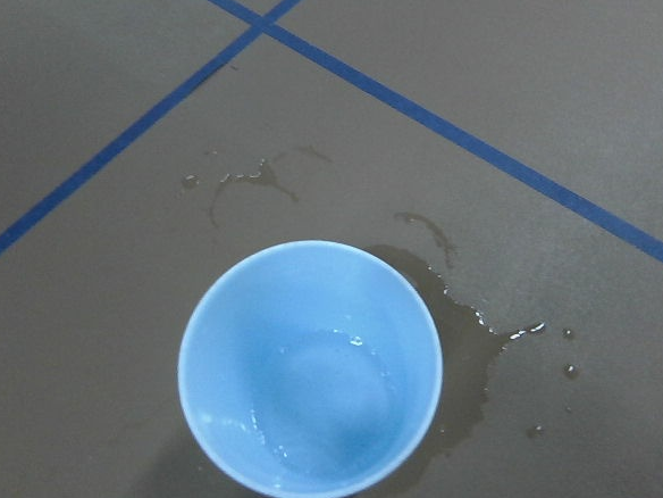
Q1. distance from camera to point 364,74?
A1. 0.315 metres.

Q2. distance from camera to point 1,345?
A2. 0.251 metres.

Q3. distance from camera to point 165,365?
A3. 0.242 metres.

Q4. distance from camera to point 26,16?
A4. 0.355 metres.

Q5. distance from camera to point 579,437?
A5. 0.218 metres.

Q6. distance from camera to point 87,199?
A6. 0.286 metres.

